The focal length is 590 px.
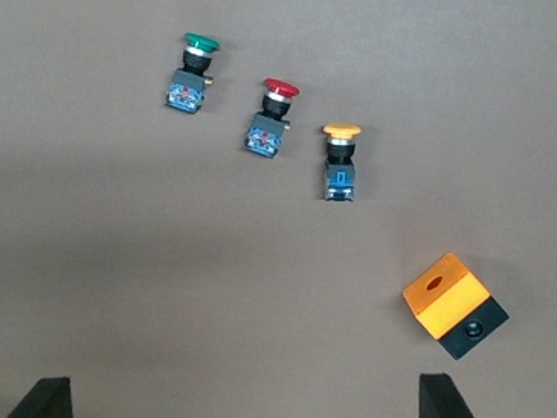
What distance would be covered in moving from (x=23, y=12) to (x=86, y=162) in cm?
17.0

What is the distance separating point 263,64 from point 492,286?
35.7 centimetres

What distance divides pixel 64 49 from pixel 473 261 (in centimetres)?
50.5

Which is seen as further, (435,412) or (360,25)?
(360,25)

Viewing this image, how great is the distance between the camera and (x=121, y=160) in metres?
0.646

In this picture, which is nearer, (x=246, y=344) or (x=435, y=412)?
(x=435, y=412)

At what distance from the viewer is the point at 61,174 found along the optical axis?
65.0 centimetres

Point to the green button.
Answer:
[194, 72]

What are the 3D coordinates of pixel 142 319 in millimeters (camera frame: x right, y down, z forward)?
(-155, 126, 685)

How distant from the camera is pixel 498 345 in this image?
690 millimetres

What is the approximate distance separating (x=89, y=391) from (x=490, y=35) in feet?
1.982

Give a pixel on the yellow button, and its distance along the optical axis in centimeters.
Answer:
(339,159), 61.5 centimeters

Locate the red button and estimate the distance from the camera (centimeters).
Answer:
(273, 118), 61.2 centimeters

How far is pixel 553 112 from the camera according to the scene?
2.066 feet

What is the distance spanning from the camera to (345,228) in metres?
0.661

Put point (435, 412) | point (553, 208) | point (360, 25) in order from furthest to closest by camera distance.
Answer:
point (553, 208), point (360, 25), point (435, 412)

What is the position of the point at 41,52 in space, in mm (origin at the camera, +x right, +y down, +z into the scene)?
(-252, -167, 621)

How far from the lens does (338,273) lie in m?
0.672

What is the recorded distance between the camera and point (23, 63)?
2.047 feet

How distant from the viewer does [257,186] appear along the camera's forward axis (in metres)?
0.652
